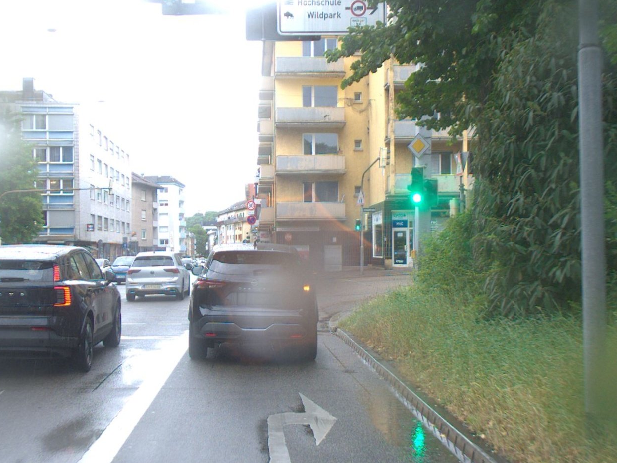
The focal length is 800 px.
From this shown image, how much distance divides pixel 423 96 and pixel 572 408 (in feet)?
27.6

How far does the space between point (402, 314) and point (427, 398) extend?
4.28 m

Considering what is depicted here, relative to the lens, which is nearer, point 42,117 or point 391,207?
point 391,207

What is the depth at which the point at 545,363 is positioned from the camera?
647 centimetres

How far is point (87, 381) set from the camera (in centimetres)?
919

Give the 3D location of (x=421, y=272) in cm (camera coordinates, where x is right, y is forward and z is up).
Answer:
(192, 1385, -67)

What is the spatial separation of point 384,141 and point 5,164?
28.6 meters

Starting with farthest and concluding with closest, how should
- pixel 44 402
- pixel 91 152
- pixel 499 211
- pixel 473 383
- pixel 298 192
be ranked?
pixel 91 152 > pixel 298 192 > pixel 499 211 > pixel 44 402 > pixel 473 383

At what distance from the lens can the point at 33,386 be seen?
29.3 feet

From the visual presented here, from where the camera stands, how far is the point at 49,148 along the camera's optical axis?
7301cm

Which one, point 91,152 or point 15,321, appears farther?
point 91,152

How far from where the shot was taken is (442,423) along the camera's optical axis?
23.3 ft

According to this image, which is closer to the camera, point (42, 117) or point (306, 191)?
point (306, 191)

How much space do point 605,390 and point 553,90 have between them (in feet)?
14.1

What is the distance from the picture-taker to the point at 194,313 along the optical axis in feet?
34.0

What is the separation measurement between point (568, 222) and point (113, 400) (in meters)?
4.95

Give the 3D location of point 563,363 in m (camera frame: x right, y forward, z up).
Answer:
(1.93, 6.19, -0.96)

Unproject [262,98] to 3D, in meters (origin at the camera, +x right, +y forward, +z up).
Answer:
(-3.41, 59.14, 9.32)

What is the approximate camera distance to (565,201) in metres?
8.60

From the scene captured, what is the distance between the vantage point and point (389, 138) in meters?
45.4

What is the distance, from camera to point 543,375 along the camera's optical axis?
6.21 metres

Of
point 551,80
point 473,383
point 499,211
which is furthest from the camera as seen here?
point 499,211

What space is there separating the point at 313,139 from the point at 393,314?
40.9 m
